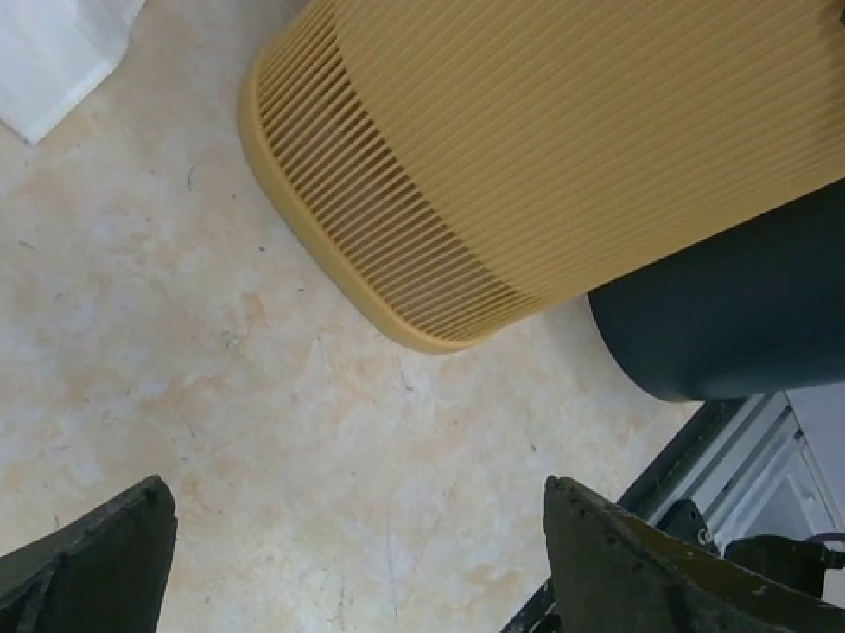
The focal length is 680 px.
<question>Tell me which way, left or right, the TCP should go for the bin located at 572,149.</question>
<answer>right</answer>
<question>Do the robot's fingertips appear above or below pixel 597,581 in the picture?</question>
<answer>above</answer>
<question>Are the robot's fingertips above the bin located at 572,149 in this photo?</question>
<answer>no</answer>
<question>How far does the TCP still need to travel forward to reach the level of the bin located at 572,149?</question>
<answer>8.1 in</answer>
